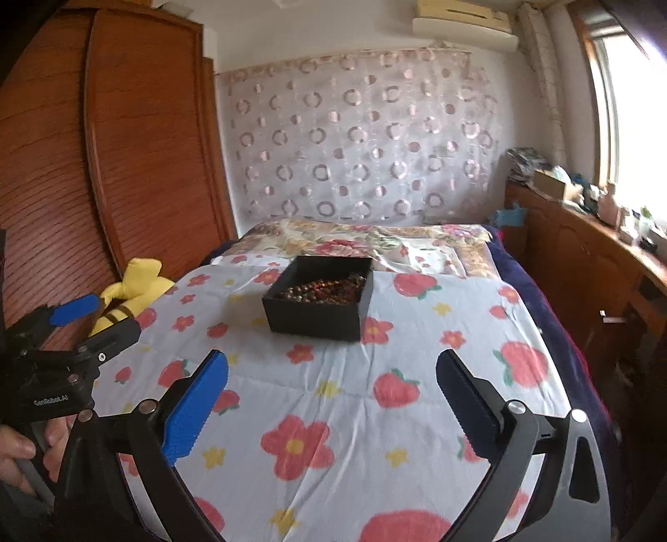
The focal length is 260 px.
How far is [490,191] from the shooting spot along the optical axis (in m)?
1.77

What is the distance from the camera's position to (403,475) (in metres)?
0.17

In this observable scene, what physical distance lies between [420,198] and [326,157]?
84.8 centimetres

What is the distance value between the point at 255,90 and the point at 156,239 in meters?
1.69

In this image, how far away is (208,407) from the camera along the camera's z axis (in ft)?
0.28

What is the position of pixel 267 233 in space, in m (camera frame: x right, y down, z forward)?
(-0.368, -0.270, 1.401)

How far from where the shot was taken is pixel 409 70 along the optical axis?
1435mm

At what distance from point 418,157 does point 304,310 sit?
1953mm

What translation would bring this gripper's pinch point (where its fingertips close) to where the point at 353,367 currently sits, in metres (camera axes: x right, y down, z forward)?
(0.023, 0.063, 0.153)

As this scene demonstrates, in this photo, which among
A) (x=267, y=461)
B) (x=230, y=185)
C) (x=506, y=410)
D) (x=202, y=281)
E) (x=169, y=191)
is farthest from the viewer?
(x=230, y=185)

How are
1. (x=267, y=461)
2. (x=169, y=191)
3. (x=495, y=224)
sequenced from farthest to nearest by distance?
1. (x=495, y=224)
2. (x=169, y=191)
3. (x=267, y=461)

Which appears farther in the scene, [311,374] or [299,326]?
[299,326]

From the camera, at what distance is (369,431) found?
8.25 inches

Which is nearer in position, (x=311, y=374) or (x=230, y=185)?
(x=311, y=374)

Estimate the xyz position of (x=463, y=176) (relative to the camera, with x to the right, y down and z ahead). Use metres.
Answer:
(1.065, -0.851, 1.771)

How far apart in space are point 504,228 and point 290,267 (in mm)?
1702

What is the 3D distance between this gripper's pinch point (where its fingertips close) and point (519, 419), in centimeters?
9.4

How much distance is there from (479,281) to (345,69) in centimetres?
202.7

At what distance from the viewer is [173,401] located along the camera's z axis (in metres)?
0.07

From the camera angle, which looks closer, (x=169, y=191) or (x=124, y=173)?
(x=124, y=173)

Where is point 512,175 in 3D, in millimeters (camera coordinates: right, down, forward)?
(1510, -886, 1634)

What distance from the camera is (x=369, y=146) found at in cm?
184.5

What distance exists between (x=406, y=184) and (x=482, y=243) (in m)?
1.05

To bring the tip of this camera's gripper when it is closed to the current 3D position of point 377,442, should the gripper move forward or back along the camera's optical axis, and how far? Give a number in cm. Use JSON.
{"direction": "forward", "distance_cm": 6.9}

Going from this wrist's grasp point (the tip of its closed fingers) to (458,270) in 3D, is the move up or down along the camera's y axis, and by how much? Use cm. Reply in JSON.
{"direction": "up", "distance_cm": 7.9}

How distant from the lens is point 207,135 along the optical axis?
1.11 m

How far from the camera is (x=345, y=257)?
0.40m
